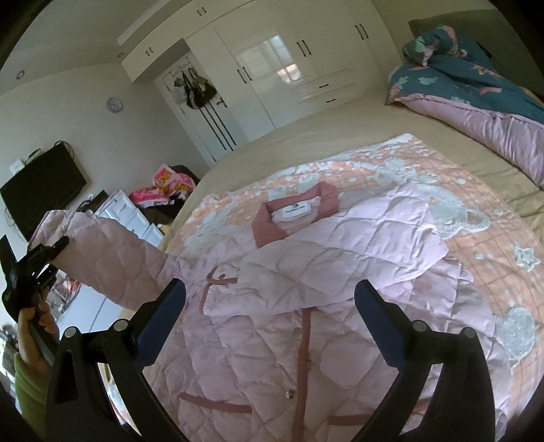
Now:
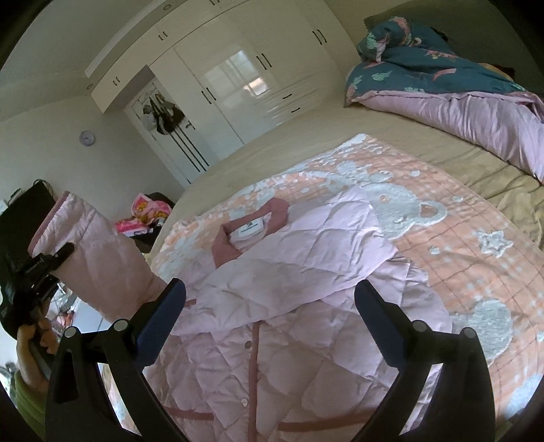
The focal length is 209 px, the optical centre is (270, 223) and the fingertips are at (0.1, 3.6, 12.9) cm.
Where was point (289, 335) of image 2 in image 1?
[345, 324]
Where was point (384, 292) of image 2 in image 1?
[440, 288]
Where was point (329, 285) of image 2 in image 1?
[391, 275]
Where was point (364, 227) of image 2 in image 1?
[423, 223]
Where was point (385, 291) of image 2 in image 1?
[442, 287]
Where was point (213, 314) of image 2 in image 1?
[258, 295]
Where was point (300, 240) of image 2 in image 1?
[359, 228]
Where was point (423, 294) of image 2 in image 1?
[474, 293]
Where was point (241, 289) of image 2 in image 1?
[292, 271]
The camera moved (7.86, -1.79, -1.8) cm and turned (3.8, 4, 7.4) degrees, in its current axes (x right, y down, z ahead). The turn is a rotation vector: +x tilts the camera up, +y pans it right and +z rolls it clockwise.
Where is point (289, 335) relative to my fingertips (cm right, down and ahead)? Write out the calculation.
Match in image 1: (345, 324)
Lens distortion: too large to triangulate
Depth ≈ 27.0 cm
Right of the camera ≈ 2.7 cm
Down from the camera ≈ 16.1 cm
Offset = (right, down, depth) - fingertips = (2.7, 16.1, 27.0) - (0.1, 3.6, 12.9) = (2.6, 12.5, 14.1) cm
Between the fingers? no
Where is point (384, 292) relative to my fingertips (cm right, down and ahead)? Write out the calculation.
Match in image 1: (440, 288)
Lens distortion: too large to triangulate
Depth ≈ 22.9 cm
Right of the camera ≈ 14.5 cm
Down from the camera ≈ 8.9 cm
Offset = (right, down, depth) - fingertips = (14.5, 8.9, 22.9) - (0.1, 3.6, 12.9) = (14.4, 5.3, 10.0) cm
Between the fingers? no
